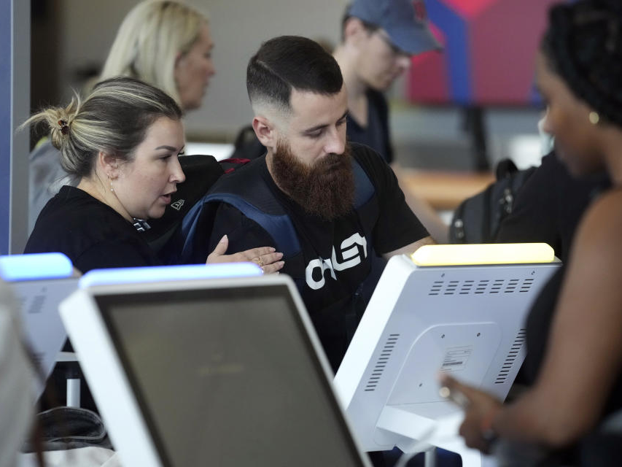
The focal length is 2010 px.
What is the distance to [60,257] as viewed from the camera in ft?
9.66

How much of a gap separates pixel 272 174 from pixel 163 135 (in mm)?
310

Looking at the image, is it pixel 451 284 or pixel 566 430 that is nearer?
pixel 566 430

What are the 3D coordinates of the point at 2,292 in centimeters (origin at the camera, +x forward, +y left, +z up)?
(218, 33, -6)

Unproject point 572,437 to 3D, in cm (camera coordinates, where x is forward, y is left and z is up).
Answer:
(248, -32, -25)

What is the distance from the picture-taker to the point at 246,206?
4.70 m

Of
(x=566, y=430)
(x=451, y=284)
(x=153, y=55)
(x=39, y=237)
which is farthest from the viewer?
(x=153, y=55)

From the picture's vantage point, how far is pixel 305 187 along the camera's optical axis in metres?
4.83

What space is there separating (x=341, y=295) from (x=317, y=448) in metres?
1.95

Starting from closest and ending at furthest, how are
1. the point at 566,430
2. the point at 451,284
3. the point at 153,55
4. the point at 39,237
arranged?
the point at 566,430
the point at 451,284
the point at 39,237
the point at 153,55

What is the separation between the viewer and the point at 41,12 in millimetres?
21609

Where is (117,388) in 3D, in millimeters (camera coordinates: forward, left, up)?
(2582, 249, -199)

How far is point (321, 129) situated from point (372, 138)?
3007mm

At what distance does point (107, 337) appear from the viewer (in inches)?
103

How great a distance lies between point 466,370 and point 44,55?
731 inches

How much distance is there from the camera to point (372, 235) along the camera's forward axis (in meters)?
5.25

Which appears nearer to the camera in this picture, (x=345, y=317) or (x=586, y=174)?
(x=586, y=174)

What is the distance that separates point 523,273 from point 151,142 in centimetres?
168

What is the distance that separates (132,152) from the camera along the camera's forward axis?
5023mm

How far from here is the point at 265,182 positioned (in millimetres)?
4871

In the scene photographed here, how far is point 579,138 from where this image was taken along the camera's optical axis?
2.65 meters

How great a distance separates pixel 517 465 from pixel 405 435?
1061 mm

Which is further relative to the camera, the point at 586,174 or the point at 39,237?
the point at 39,237
